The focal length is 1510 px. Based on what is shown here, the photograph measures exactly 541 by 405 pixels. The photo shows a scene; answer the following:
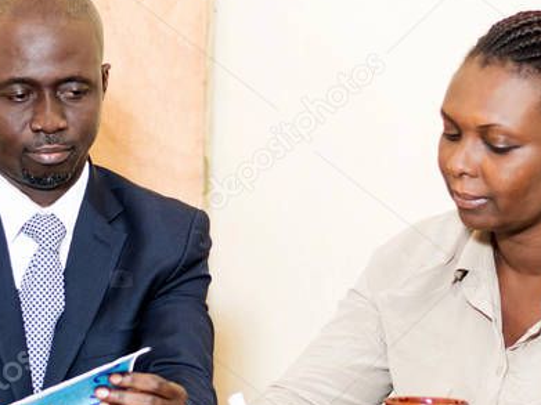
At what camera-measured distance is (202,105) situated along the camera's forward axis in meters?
3.51

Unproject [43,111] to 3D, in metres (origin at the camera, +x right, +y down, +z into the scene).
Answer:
(-0.40, -0.16, 2.63)

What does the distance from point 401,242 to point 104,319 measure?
53 cm

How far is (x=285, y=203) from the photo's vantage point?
3540mm

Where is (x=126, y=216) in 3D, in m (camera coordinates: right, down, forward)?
(-0.26, 0.02, 2.69)

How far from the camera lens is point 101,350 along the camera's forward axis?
8.47 feet

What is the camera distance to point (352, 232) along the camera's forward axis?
11.2 feet

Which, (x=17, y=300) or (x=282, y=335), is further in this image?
(x=282, y=335)

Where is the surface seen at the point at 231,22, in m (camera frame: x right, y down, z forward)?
(-0.09, -0.43, 3.60)

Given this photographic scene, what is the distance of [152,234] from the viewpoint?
2.68 metres

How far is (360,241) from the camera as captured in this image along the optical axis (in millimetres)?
3407

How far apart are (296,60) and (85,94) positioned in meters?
0.91

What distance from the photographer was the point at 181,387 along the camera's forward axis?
7.54ft

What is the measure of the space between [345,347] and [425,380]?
15 centimetres

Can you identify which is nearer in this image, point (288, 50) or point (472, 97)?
point (472, 97)

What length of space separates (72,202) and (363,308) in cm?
55

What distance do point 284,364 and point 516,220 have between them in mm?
1285

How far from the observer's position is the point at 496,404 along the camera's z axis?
2.38m

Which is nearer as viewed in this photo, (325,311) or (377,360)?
(377,360)

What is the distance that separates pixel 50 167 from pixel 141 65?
856 millimetres

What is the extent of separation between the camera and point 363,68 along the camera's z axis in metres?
3.37
